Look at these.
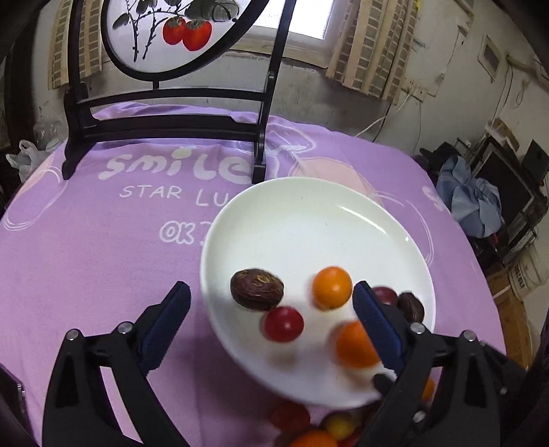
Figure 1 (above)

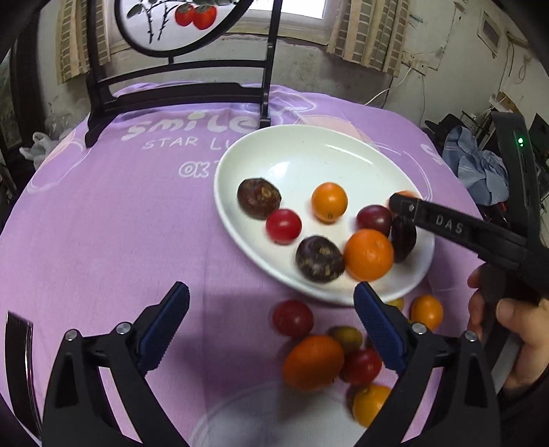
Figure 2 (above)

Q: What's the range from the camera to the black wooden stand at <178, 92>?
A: 30.3 cm
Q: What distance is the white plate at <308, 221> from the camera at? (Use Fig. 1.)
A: 25.5 cm
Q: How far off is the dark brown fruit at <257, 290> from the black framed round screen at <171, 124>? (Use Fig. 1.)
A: 28.5 cm
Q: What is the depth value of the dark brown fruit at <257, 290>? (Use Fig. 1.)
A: 15.9 cm
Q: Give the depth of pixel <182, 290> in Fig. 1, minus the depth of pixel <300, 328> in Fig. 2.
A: -3.7 cm
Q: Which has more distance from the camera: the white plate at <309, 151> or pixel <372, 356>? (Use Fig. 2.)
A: the white plate at <309, 151>
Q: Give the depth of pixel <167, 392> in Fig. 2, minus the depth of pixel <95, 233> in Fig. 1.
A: -7.3 cm
